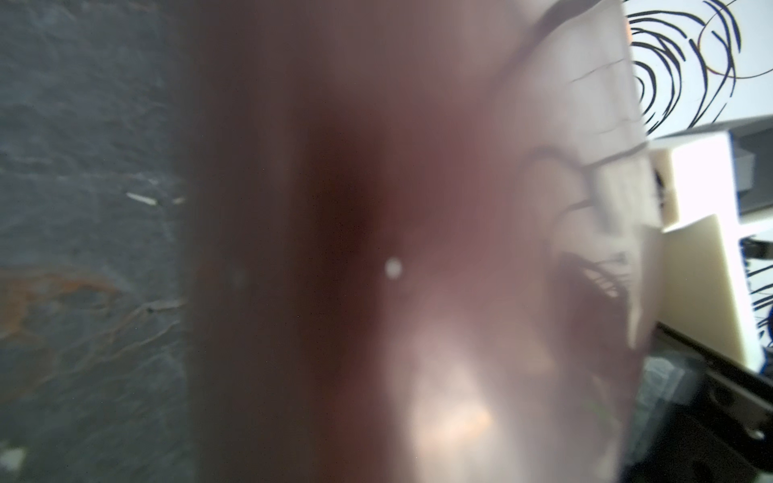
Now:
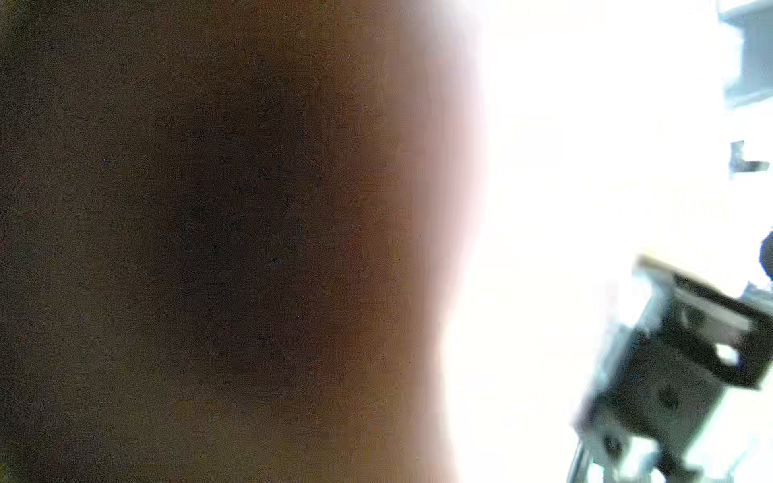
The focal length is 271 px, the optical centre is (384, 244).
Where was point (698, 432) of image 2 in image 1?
out of view
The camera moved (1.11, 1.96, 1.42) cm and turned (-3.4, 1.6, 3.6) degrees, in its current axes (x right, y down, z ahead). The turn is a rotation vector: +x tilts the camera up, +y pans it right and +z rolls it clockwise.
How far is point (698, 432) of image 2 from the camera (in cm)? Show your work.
In image 1: out of view, so can't triangulate
Depth ~ 7.6 cm
